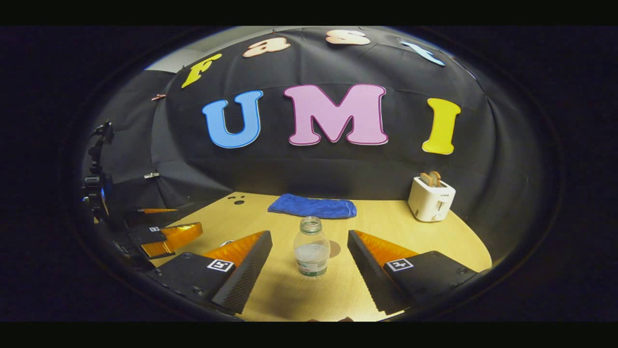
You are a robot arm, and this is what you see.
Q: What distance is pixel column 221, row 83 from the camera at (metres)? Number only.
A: 0.471
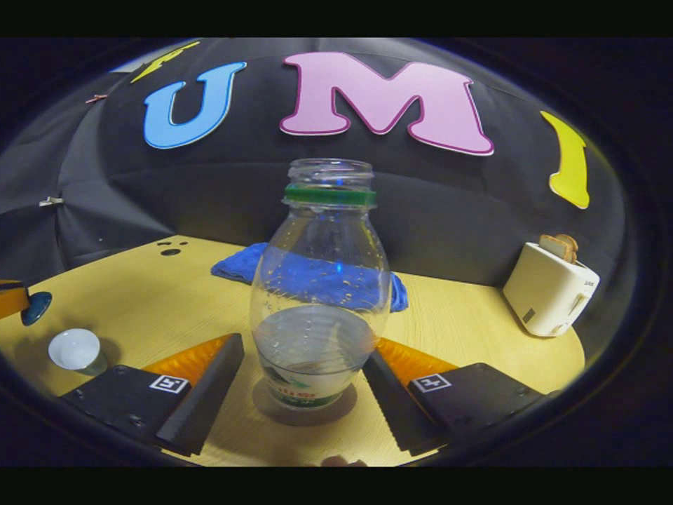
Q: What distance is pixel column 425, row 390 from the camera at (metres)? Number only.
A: 0.069
